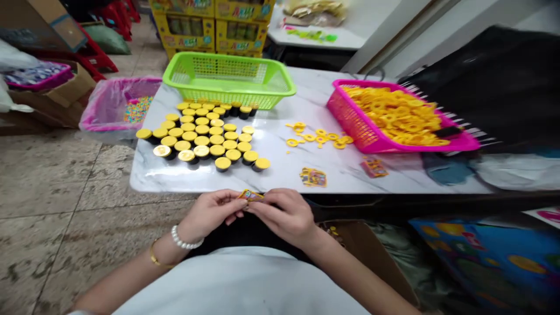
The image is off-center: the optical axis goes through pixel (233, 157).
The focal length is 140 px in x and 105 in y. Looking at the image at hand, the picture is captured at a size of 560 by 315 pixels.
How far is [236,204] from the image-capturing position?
231mm

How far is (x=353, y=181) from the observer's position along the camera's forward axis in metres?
0.334

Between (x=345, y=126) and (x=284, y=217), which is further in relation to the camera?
(x=345, y=126)

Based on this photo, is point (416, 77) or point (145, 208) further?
point (145, 208)

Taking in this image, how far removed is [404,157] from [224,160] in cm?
54.4

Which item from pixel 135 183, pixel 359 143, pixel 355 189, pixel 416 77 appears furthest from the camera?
pixel 416 77

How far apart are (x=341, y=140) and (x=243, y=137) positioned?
30.0 centimetres

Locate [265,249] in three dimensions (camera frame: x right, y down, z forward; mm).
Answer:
(71, 273, 306)

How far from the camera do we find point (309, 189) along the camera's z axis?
0.306 m

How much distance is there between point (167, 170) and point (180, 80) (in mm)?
430

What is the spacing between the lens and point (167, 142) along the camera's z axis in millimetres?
287

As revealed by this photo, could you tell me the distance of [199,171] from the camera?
1.000 ft

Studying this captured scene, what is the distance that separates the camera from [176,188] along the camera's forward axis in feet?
0.921

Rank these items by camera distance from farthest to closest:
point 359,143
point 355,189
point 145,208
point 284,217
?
point 145,208, point 359,143, point 355,189, point 284,217

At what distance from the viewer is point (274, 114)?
1.414 feet

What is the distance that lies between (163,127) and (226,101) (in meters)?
0.201

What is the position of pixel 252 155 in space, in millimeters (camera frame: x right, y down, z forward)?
(40, -5, 288)

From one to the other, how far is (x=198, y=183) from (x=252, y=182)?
11.6 centimetres

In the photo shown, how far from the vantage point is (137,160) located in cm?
30.2

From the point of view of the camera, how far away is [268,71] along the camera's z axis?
484 mm

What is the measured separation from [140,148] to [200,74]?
16.31 inches

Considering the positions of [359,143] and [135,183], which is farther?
[359,143]

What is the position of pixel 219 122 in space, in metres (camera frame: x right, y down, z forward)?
(-0.033, -0.110, 0.329)
